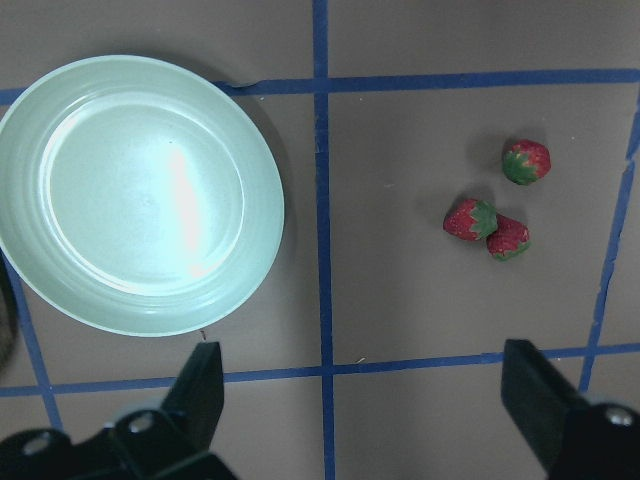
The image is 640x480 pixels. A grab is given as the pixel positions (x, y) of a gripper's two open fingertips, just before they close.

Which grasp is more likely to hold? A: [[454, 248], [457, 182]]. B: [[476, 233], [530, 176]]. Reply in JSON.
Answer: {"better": "A", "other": "finger_hits_object"}

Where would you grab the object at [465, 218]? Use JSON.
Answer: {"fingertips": [[439, 243], [493, 187]]}

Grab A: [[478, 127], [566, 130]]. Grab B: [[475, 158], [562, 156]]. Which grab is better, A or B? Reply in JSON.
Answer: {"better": "B", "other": "slips"}

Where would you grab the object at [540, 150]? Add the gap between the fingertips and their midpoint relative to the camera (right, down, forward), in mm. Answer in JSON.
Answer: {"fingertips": [[500, 192], [536, 125]], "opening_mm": 53, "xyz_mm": [140, -58, 344]}

